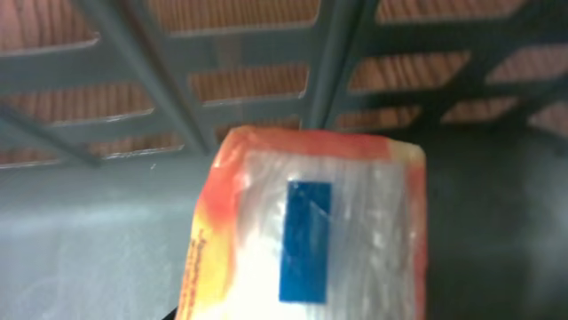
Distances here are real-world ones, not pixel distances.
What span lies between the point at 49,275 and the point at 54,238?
0.037 ft

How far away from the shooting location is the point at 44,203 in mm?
96

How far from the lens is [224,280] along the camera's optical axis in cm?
6.2

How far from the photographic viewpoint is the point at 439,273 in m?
0.094

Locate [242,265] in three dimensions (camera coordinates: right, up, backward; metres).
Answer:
(-0.010, -0.023, -0.063)

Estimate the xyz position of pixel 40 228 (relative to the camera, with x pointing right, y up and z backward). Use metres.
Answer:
(-0.081, -0.023, -0.094)

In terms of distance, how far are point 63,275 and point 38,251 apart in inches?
0.47

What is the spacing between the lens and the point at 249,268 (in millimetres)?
63

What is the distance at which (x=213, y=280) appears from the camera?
0.062 m

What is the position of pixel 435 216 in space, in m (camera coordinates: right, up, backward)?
(0.051, -0.019, -0.098)

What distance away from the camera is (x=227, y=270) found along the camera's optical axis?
2.47 inches

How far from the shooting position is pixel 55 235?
0.307ft

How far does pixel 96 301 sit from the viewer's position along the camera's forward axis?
89 millimetres

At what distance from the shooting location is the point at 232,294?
62 millimetres
